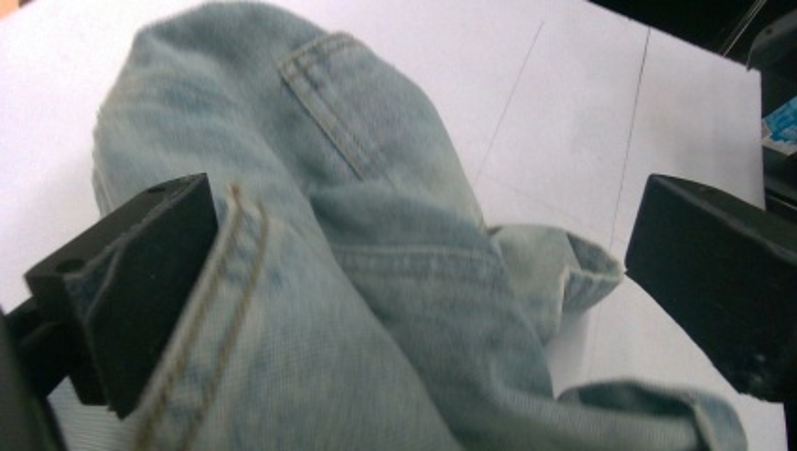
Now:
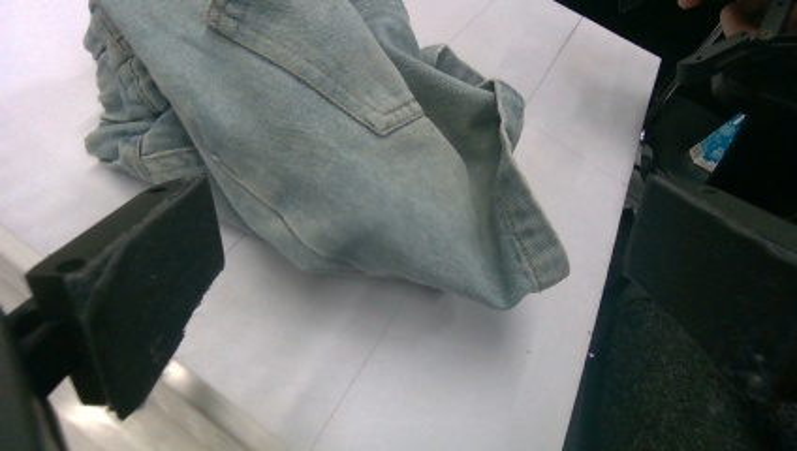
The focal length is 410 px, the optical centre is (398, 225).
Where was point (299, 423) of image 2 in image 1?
out of view
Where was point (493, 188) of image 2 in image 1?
out of view
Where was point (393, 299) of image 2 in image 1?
out of view
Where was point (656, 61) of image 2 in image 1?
[755, 77]
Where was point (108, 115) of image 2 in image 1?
out of view
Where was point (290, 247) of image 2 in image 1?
out of view
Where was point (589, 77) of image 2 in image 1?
[680, 132]
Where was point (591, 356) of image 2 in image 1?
out of view
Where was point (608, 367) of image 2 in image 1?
out of view
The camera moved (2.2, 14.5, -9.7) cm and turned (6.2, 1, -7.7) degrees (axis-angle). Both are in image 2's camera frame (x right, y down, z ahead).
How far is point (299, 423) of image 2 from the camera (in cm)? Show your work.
In image 1: out of view, so can't triangulate
Depth by eye ≈ 18.0 cm
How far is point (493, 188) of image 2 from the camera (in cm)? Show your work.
In image 1: out of view, so can't triangulate
Depth by eye ≈ 19.9 cm
